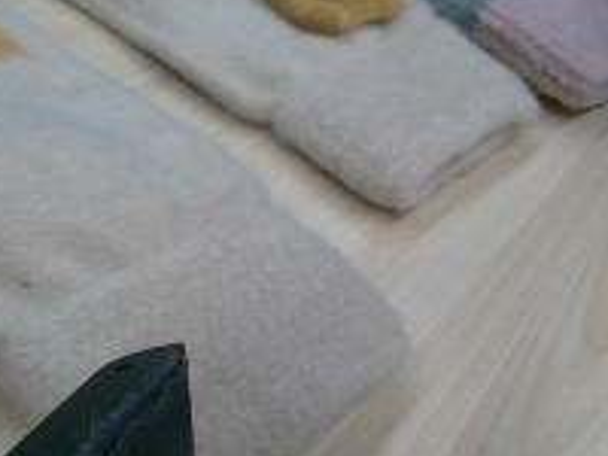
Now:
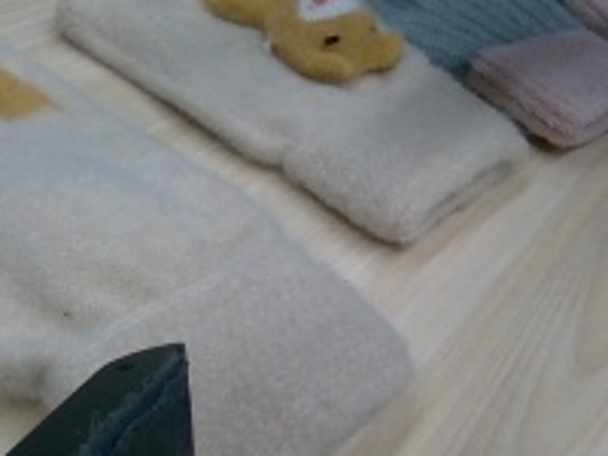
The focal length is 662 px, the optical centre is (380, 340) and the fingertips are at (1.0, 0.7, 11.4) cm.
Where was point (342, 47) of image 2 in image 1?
out of view
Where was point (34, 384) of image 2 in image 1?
out of view
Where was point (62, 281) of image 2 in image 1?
[19, 246]
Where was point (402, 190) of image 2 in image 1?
[401, 151]
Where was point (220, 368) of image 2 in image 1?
[195, 346]
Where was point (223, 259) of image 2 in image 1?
[201, 225]
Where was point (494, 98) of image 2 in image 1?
[502, 54]
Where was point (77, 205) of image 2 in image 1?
[39, 162]
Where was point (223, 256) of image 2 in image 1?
[202, 222]
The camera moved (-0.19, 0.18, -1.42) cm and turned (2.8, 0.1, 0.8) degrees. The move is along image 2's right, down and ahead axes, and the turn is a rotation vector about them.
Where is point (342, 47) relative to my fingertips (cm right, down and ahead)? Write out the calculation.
Same point in image 1: out of view, so can't triangulate
Depth by eye: about 23.7 cm
Right of the camera = (x - centre x) * depth / focal length = (342 - 380) * 23.7 / 662 = -1.4 cm
Down from the camera = (y - centre y) * depth / focal length = (47 - 340) * 23.7 / 662 = -10.5 cm
From the fingertips = (right, down, depth) - fingertips = (-1.4, -10.5, 23.7) - (1.0, 0.7, 11.4) = (-2.4, -11.2, 12.3) cm
If I closed now, would that point be between the fingertips? no
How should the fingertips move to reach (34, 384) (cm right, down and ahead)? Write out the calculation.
Same point in image 1: out of view, so can't triangulate
Depth by eye: about 14.3 cm
Right of the camera = (x - centre x) * depth / focal length = (34 - 380) * 14.3 / 662 = -7.5 cm
Down from the camera = (y - centre y) * depth / focal length = (384 - 340) * 14.3 / 662 = 1.0 cm
From the fingertips = (right, down, depth) - fingertips = (-7.5, 1.0, 14.3) - (1.0, 0.7, 11.4) = (-8.5, 0.3, 2.9) cm
If I closed now, would that point be between the fingertips? no
